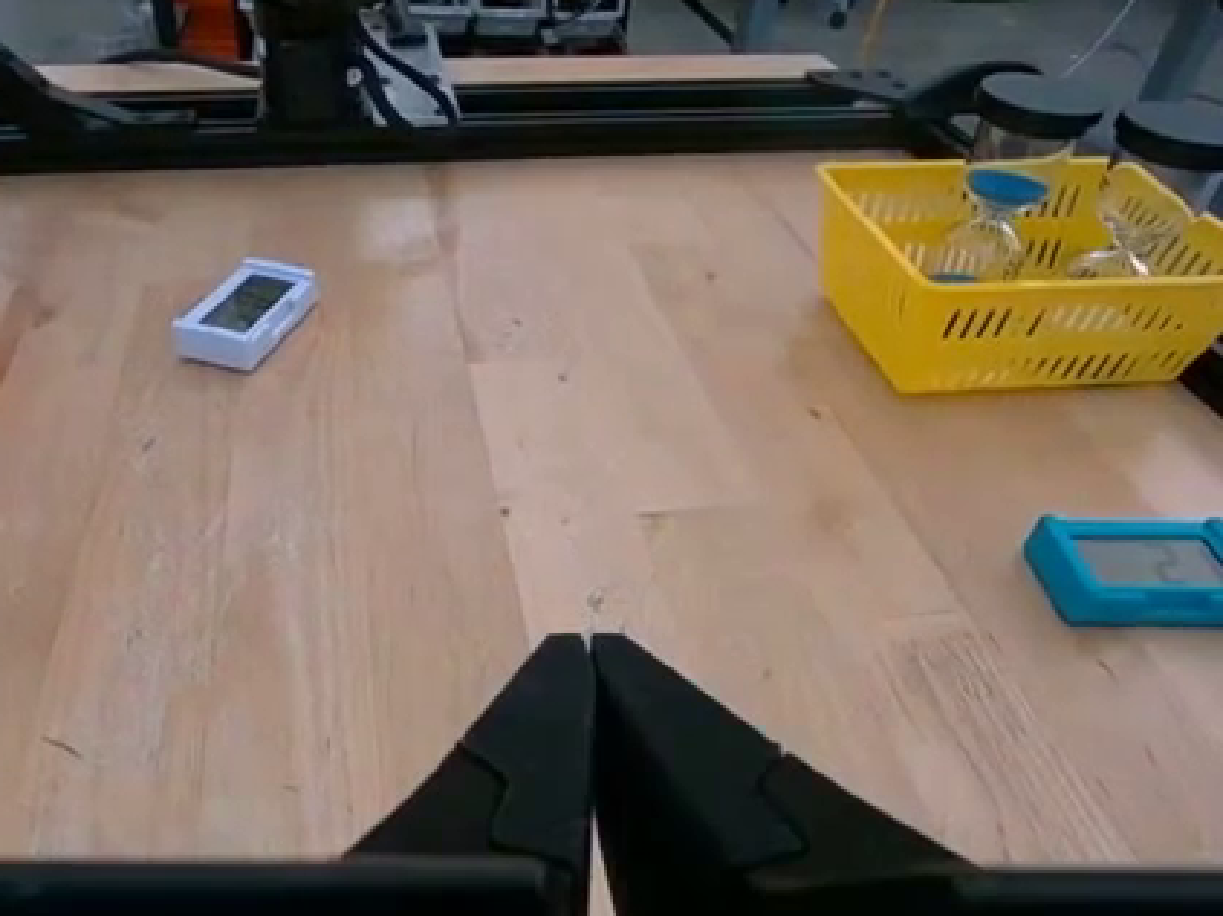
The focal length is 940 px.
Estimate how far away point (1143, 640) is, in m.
0.290
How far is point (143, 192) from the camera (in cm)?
50.1
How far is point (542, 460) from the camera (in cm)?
34.7
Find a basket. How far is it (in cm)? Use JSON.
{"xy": [1045, 330], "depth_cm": 36.1}
